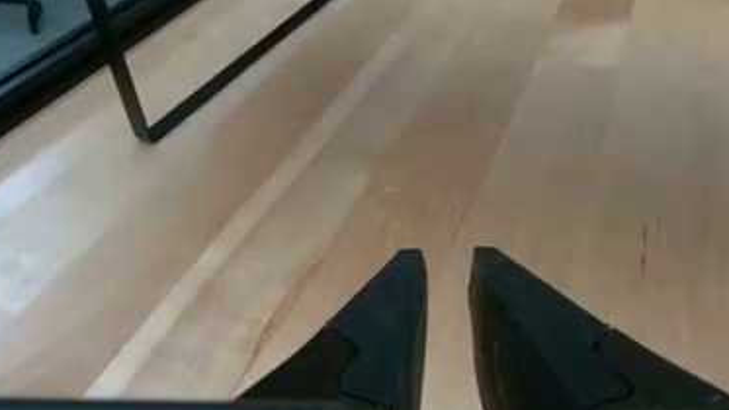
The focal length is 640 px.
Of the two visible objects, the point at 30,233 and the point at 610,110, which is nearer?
the point at 30,233

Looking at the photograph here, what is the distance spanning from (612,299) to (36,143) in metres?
0.286

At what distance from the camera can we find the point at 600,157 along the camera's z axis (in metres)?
0.303

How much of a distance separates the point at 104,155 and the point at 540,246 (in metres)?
0.215

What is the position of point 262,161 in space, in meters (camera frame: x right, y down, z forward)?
(-0.049, -0.022, 0.311)

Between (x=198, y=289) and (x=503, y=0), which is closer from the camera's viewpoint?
(x=198, y=289)

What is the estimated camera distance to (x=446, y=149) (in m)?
0.312

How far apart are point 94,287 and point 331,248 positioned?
0.094 m

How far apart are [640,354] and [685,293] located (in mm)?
194

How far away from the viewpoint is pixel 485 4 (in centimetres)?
43.3

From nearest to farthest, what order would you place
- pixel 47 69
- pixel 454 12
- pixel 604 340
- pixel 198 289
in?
pixel 604 340, pixel 198 289, pixel 47 69, pixel 454 12

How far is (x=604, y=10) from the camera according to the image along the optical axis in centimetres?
42.2

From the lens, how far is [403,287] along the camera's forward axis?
0.288 feet

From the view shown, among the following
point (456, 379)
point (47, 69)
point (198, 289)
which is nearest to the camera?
point (456, 379)

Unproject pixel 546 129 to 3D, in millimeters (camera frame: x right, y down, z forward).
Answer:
(94, -39, 321)

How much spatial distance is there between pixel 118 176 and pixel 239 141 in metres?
0.060

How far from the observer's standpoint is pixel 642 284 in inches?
9.60

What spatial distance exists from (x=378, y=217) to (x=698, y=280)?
0.131 metres

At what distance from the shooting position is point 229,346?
0.230m

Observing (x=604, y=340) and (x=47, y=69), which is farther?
(x=47, y=69)

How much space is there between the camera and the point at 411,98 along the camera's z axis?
34.8 centimetres

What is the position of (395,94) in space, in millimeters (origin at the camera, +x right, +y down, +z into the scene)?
(18, -62, 350)

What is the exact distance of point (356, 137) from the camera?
1.055ft
